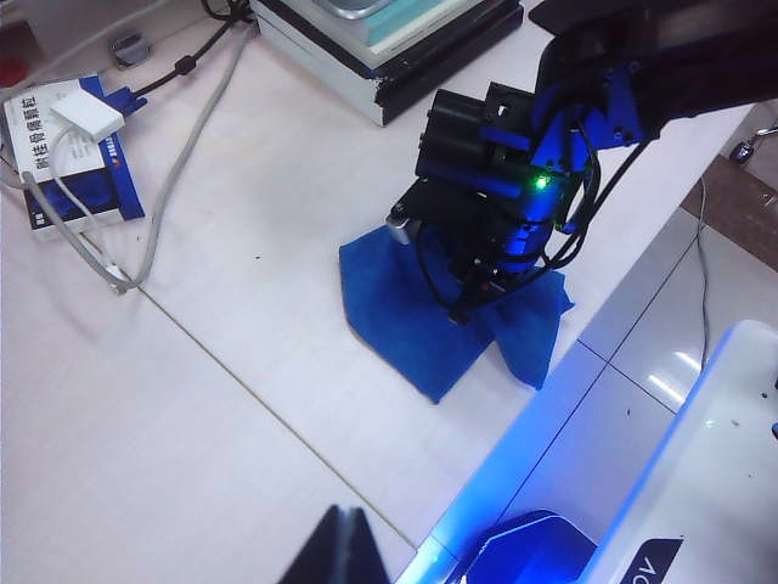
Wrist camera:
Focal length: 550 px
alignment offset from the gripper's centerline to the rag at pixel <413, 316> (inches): right: 0.8, then down: 7.9
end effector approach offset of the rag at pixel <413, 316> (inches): 15.5
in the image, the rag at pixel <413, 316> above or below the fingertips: above
